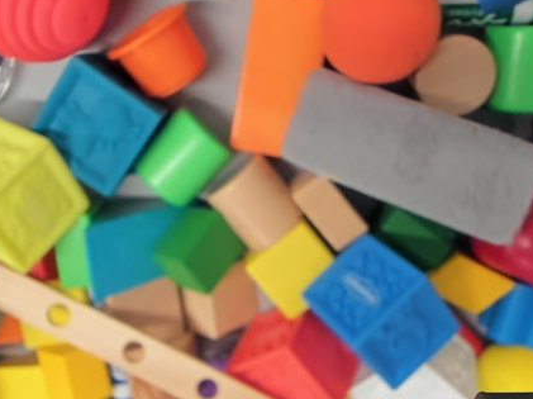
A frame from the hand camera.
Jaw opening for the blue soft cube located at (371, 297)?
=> 5.3 centimeters
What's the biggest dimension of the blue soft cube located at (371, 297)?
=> 7.5 centimeters
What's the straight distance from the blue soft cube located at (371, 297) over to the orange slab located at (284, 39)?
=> 15.0 centimeters
